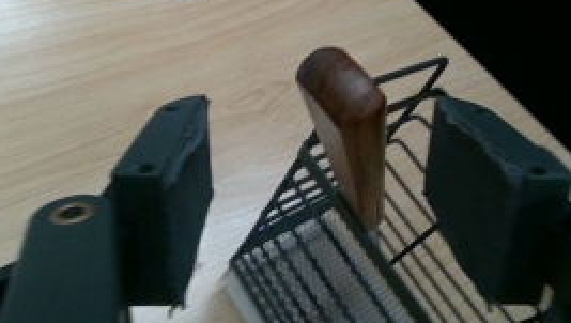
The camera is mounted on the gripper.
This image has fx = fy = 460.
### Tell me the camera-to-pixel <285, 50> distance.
approx. 38.3 centimeters

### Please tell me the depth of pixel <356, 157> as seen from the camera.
approx. 9.1 centimeters

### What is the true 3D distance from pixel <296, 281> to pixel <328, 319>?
approx. 2.6 centimeters

